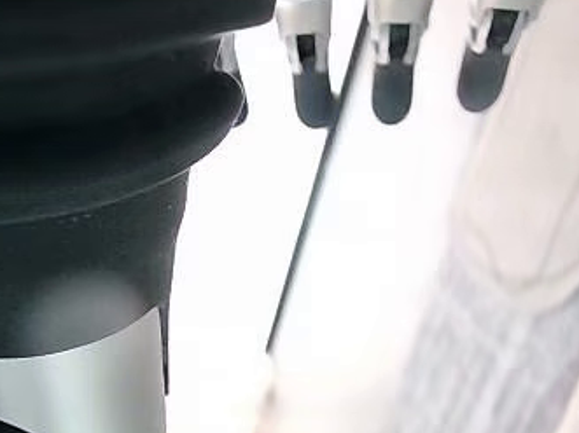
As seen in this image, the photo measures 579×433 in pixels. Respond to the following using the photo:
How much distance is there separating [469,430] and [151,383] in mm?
1045

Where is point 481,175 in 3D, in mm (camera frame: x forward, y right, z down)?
(1159, 414, -87)

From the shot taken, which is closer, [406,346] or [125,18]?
[125,18]

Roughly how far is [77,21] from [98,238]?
40mm

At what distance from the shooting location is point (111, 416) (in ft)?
0.552

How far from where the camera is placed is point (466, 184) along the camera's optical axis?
3.975 ft

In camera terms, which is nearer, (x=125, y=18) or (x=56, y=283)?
(x=125, y=18)

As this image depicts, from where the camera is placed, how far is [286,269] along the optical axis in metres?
2.357

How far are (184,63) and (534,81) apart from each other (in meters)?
1.125

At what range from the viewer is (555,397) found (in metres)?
0.875

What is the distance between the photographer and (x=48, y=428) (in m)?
0.164

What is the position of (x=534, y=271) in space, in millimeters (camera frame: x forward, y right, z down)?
(970, 447, 99)

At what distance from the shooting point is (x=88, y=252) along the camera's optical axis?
8.7cm

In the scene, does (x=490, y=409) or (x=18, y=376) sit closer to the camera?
(x=18, y=376)

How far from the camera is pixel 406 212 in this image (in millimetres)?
1444

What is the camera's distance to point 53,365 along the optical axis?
148 mm

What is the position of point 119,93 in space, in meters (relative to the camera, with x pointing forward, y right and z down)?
(0.063, -0.018, -0.014)

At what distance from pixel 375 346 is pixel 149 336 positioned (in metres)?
1.401

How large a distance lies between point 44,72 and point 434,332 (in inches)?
49.86

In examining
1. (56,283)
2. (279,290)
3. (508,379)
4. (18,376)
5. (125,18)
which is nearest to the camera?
(125,18)

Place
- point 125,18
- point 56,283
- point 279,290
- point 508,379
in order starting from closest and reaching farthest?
point 125,18, point 56,283, point 508,379, point 279,290

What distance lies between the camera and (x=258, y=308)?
94.76 inches
